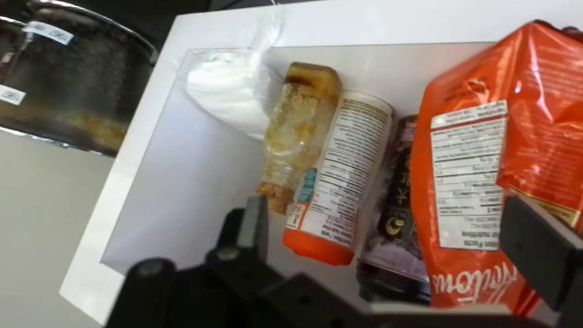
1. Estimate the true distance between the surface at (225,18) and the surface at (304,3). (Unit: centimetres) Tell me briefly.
Roughly 8.9 cm in a straight line.
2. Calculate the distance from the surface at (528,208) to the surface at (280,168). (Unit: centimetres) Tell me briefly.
About 20.7 cm.
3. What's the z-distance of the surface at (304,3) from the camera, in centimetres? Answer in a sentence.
Its depth is about 33.2 cm.
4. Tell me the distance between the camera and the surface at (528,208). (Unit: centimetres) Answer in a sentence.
It's 14.3 cm away.
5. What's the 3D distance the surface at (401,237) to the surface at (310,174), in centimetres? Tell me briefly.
Around 8.8 cm, point to point.
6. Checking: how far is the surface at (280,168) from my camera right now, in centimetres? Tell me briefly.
About 32.9 cm from the camera.
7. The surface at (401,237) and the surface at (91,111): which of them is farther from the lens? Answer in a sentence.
The surface at (91,111) is the more distant one.
